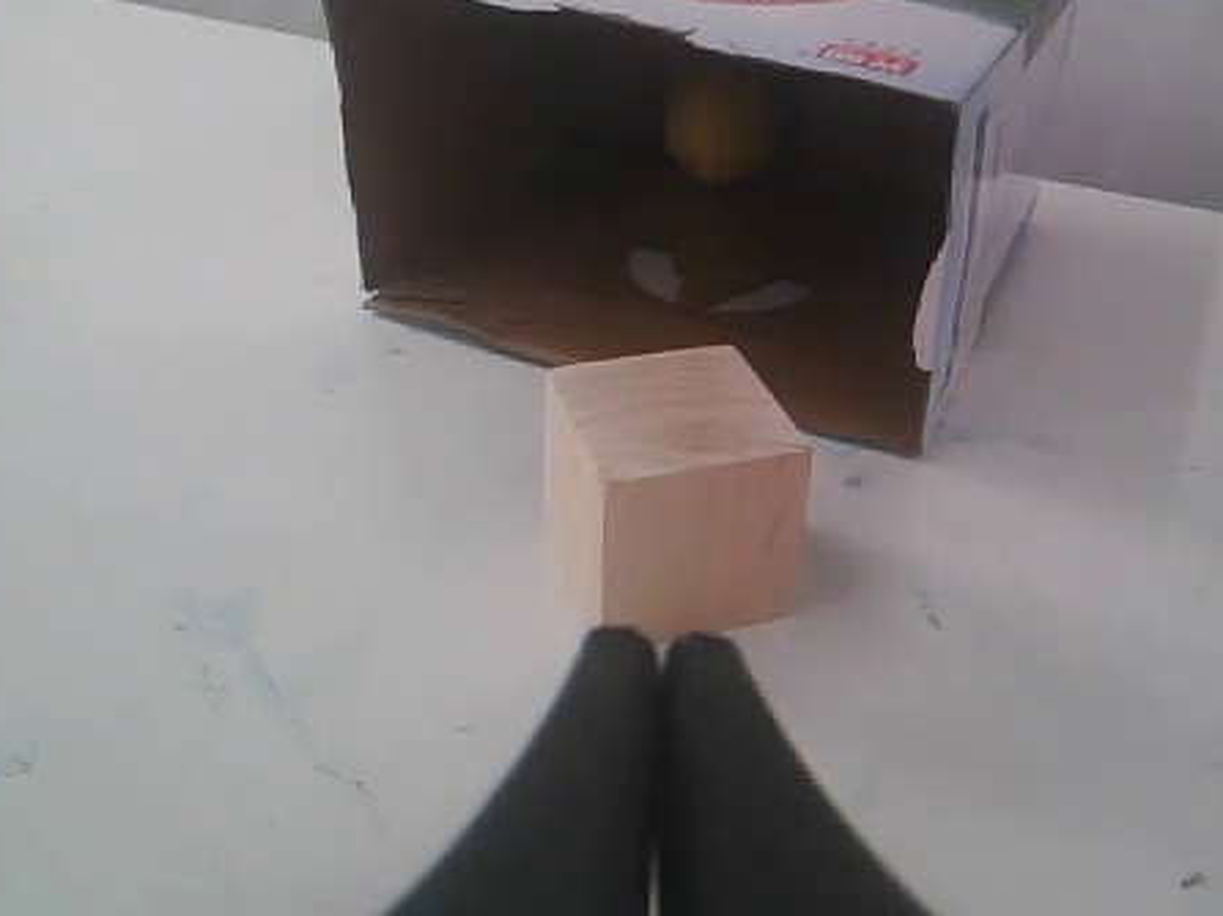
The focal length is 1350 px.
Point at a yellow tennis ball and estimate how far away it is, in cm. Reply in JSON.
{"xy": [719, 127], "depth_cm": 62.7}
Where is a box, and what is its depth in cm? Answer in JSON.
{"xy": [610, 133], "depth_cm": 67.7}
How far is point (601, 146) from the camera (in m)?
0.674
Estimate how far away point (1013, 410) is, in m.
0.502
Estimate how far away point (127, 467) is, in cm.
44.3
